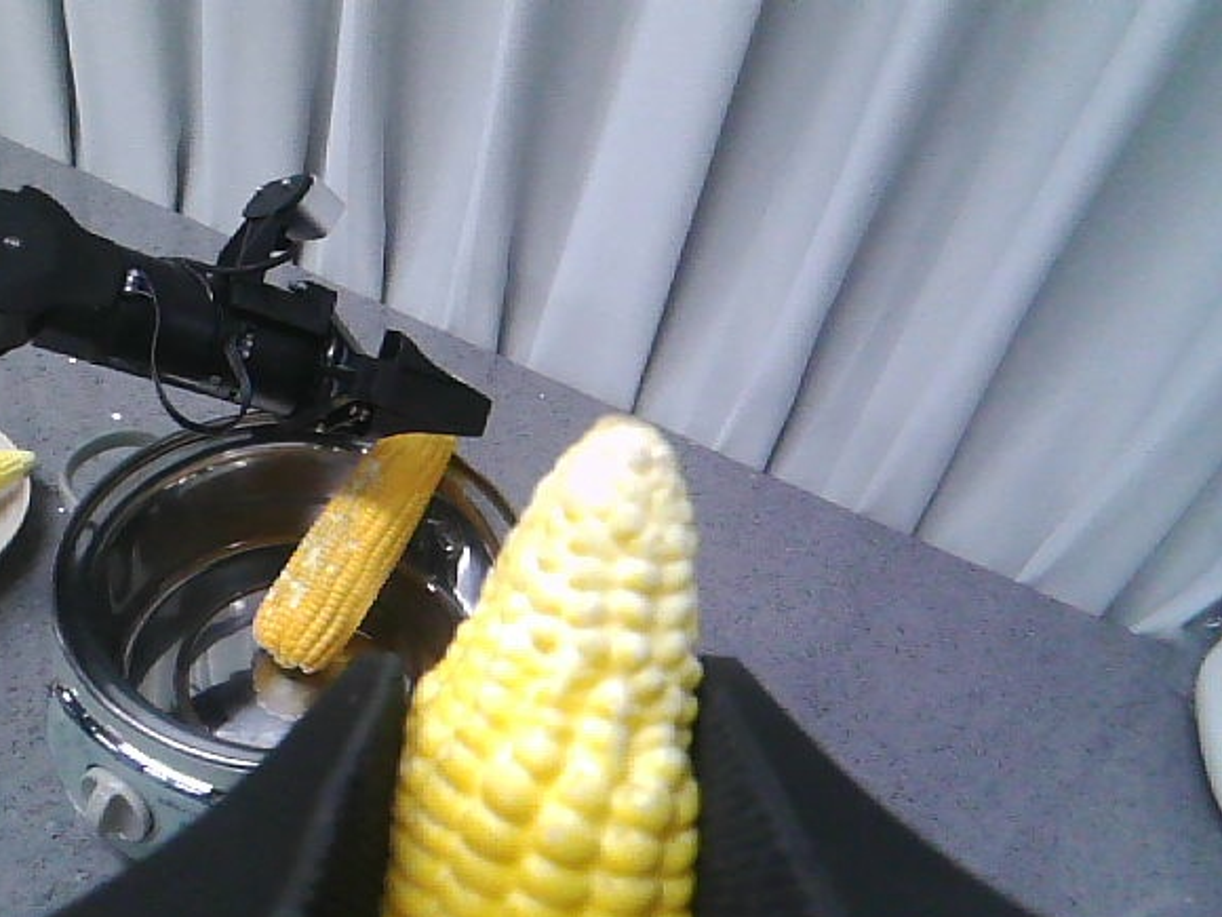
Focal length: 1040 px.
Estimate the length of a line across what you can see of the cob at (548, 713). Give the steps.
True size ≈ 2.9 cm
Edge pixels: (412, 712), (694, 716)
Size in the image = sqrt((694 - 412)^2 + (716 - 712)^2) = 282 px
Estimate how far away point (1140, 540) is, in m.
0.764
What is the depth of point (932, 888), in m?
0.073
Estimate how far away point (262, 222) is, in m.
0.501
